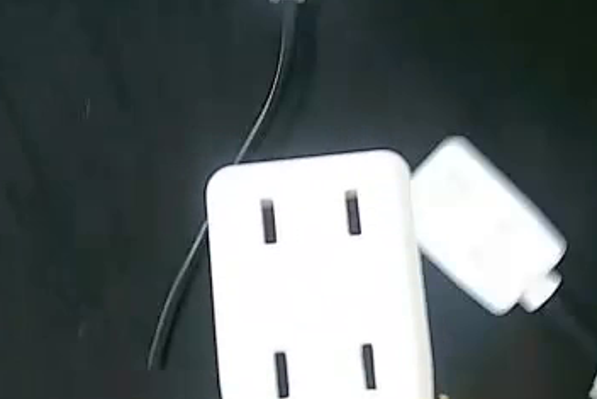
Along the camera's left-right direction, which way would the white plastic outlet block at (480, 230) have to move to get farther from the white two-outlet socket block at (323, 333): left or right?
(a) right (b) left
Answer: (a)
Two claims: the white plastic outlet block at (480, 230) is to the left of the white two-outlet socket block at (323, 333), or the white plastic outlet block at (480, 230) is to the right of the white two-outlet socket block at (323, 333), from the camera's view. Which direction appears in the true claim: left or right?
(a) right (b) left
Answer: (a)
